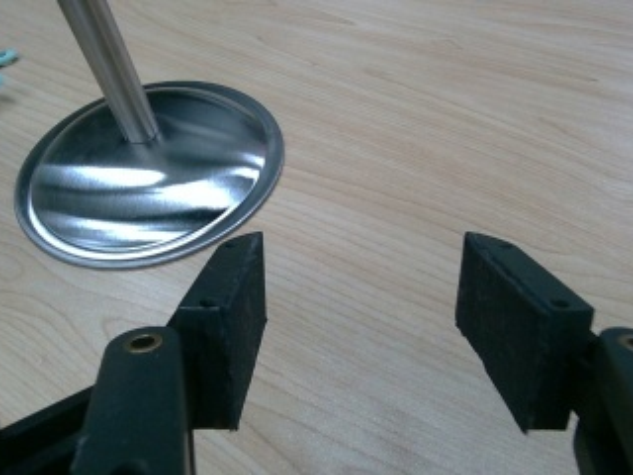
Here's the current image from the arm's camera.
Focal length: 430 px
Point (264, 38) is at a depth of 32.1 centimetres.
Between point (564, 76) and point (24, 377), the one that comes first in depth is point (24, 377).
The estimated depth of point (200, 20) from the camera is 34.1 centimetres.
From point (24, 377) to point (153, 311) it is 5.4 centimetres.
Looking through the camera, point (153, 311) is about 18.8 centimetres away.
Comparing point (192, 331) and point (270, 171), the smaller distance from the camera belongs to point (192, 331).
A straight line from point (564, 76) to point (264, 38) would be 21.2 centimetres long.
